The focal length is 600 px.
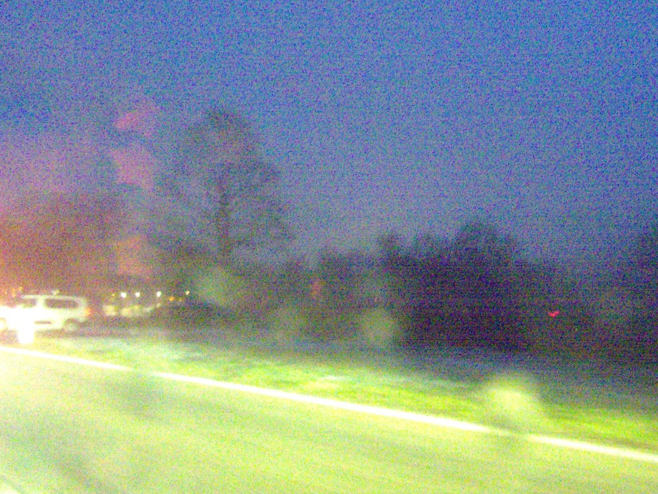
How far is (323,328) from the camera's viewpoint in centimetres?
3089

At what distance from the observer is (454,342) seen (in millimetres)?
24620

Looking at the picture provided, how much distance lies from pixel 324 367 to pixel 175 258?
3776 centimetres

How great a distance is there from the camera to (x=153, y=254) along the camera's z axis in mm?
47143

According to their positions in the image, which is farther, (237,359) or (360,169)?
(237,359)

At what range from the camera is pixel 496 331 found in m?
23.6

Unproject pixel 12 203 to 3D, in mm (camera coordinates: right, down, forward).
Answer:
(-21037, -2720, 43601)

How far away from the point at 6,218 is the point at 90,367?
44.2 metres

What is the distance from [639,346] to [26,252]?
39.6m

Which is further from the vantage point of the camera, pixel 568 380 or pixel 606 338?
pixel 606 338

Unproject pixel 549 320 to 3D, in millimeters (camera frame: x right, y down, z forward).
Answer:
(8998, 2889, 23254)

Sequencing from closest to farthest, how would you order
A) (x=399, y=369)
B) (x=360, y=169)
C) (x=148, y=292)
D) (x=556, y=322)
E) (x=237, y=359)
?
(x=360, y=169) → (x=399, y=369) → (x=237, y=359) → (x=556, y=322) → (x=148, y=292)

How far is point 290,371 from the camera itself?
12641mm

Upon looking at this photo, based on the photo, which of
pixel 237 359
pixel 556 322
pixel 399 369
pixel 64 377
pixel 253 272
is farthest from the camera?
pixel 253 272

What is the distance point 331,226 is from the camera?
250 centimetres

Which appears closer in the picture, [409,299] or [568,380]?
[568,380]

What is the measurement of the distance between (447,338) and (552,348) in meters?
5.86

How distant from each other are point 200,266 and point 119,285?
31.1 ft

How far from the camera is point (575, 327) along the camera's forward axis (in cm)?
1935

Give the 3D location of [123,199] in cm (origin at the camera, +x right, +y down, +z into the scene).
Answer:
(-1402, -316, 4378)

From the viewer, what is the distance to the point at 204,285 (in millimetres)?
53124

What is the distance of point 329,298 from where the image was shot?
130 ft

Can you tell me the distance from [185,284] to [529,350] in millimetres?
31474
